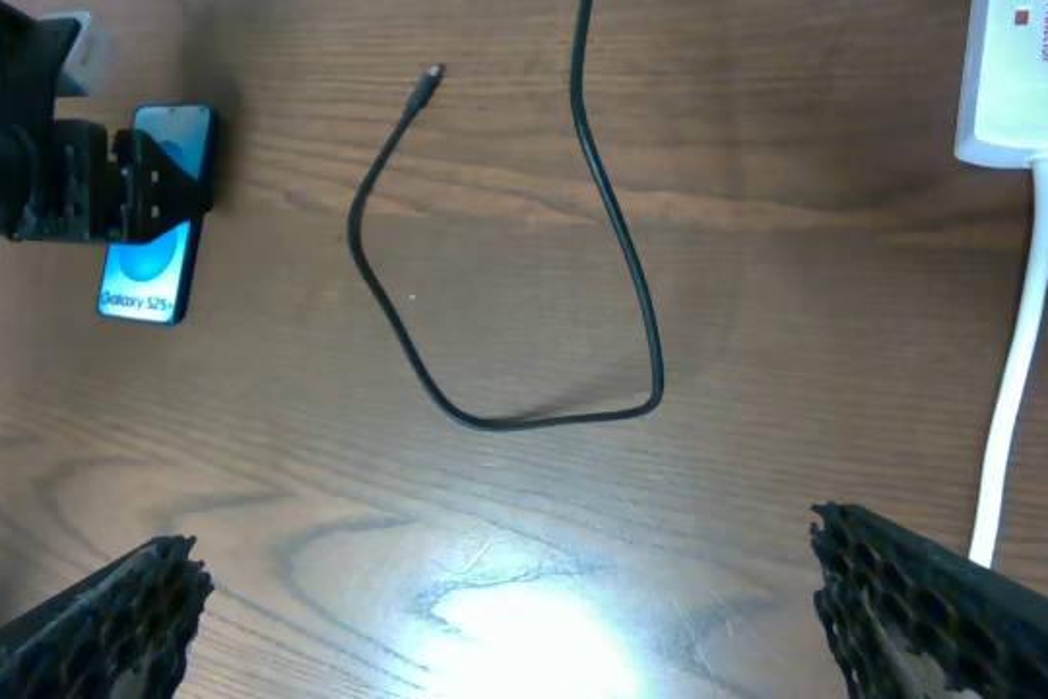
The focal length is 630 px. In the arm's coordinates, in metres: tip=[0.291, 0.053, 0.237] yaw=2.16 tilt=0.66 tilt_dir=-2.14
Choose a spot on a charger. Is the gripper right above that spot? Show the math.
Charger: pixel (1039, 66)
Spot straight below the gripper: (632, 491)
Error right in the image ~ 0.183 m
Error up in the image ~ 0.184 m
Image right, in the arm's axes = (cos(yaw), sin(yaw)) = (cos(2.16), sin(2.16)) = (-0.556, 0.831)
Image up, in the arm's axes = (-sin(yaw), cos(yaw)) = (-0.831, -0.556)
Move = error right * image right + error up * image up = 0.183 * (-0.556, 0.831) + 0.184 * (-0.831, -0.556) = (-0.255, 0.050) m
New position = tip + move = (0.291, 0.053) + (-0.255, 0.050) = (0.036, 0.103) m
Length of the move = sqrt((-0.255)**2 + 0.050**2) = 0.260 m
Lined up (within 0.02 m)? 0.260 >= 0.02, so no
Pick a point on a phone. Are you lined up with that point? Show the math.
Phone: pixel (146, 282)
Spot straight below the gripper: (632, 491)
Error right in the image ~ -0.319 m
Error up in the image ~ 0.134 m
Image right, in the arm's axes = (cos(yaw), sin(yaw)) = (cos(2.16), sin(2.16)) = (-0.556, 0.831)
Image up, in the arm's axes = (-sin(yaw), cos(yaw)) = (-0.831, -0.556)
Move = error right * image right + error up * image up = -0.319 * (-0.556, 0.831) + 0.134 * (-0.831, -0.556) = (0.066, -0.340) m
New position = tip + move = (0.291, 0.053) + (0.066, -0.340) = (0.357, -0.287) m
Length of the move = sqrt(0.066**2 + (-0.340)**2) = 0.346 m
Lined up (within 0.02 m)? 0.346 >= 0.02, so no
